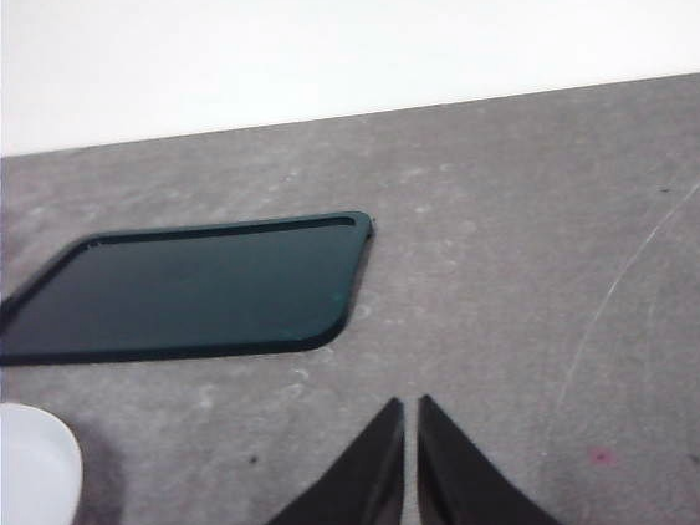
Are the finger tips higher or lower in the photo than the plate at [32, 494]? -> Higher.
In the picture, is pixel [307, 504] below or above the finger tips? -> Below.
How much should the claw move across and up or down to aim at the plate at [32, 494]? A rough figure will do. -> Left: 18 cm; down: 12 cm.
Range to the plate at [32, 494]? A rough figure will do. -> Around 27 cm.
